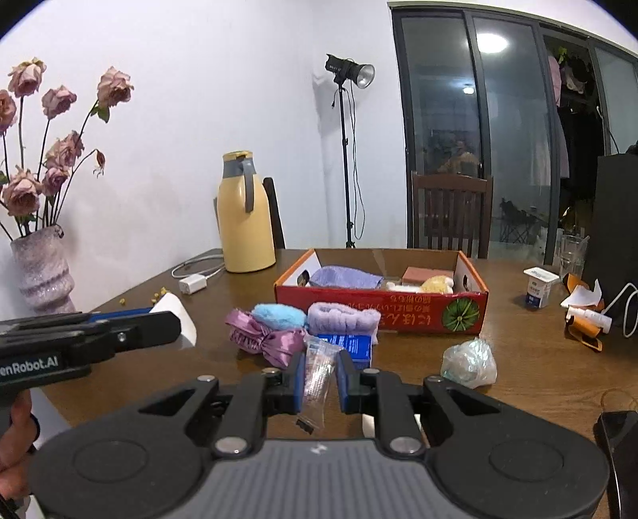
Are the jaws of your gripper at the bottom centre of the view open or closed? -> Open, with a gap between them
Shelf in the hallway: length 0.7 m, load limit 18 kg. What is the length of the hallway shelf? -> 0.7 m
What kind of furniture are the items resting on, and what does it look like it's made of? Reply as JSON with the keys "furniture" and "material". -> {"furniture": "table", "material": "wood"}
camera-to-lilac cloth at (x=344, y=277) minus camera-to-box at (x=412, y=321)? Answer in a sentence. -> The depth gap between the box at (x=412, y=321) and the farther lilac cloth at (x=344, y=277) is 0.169 meters.
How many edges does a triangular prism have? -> Nine edges
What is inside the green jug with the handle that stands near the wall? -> The jug is yellow, not green; its contents can't be seen
